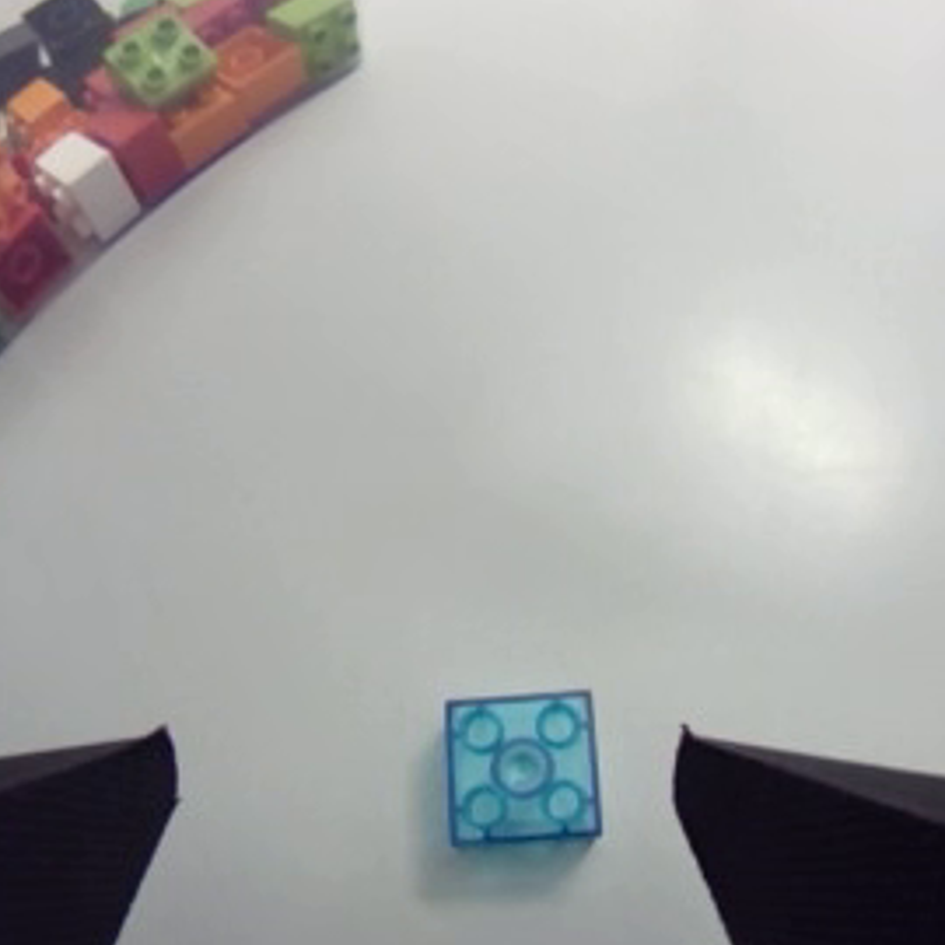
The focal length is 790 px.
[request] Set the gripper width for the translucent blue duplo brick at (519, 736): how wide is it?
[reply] Approx. 1.2 in.
